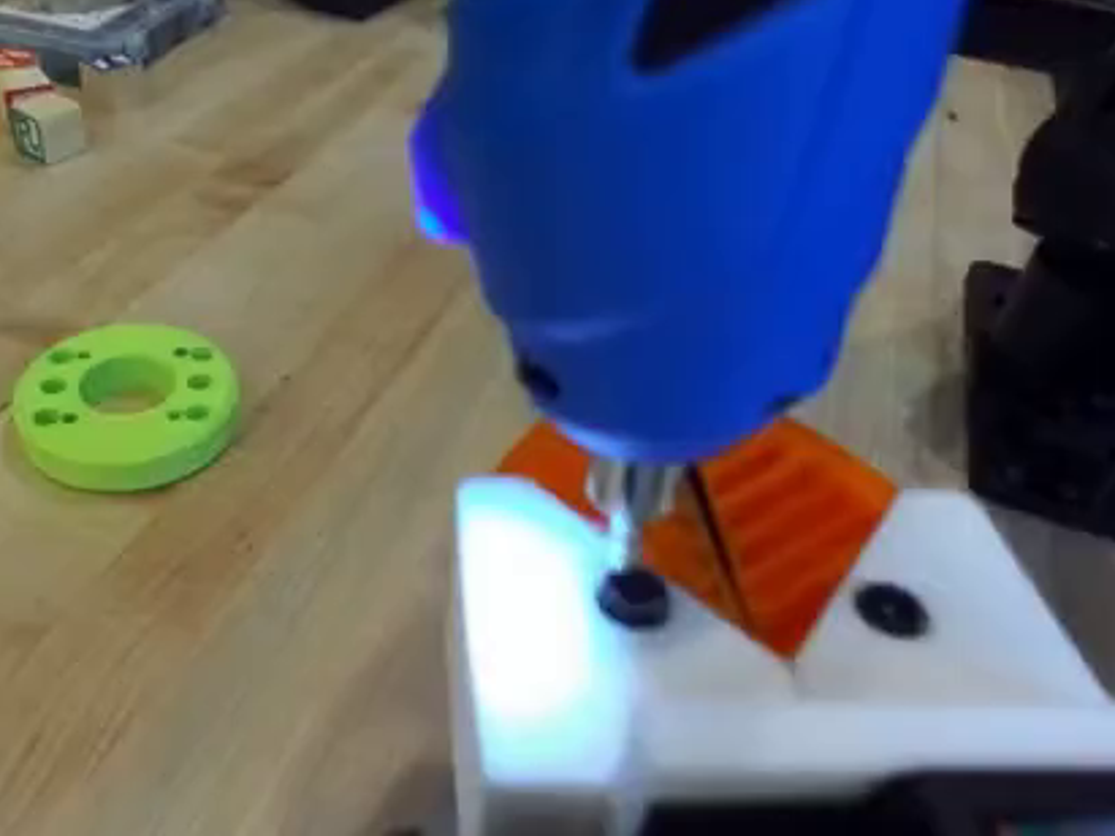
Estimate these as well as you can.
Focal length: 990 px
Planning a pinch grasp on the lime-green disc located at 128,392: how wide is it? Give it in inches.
3.4 inches
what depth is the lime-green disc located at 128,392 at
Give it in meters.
0.419 meters
